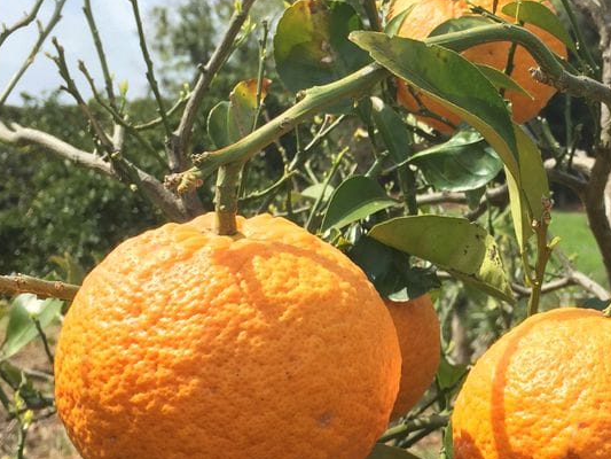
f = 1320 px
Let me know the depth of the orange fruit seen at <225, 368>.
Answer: Looks like 12.7in.
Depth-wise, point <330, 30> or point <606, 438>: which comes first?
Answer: point <606, 438>
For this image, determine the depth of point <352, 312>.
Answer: 13.2in or so.
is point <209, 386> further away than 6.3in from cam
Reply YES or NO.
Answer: YES
